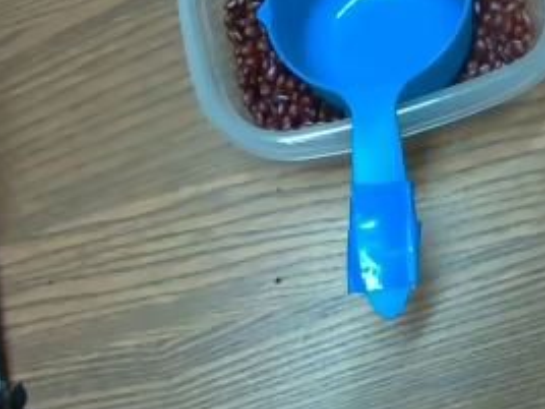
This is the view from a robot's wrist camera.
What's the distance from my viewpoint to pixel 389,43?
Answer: approx. 301 mm
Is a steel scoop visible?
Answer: no
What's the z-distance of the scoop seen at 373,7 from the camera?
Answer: approx. 309 mm
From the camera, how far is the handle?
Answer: approx. 243 mm
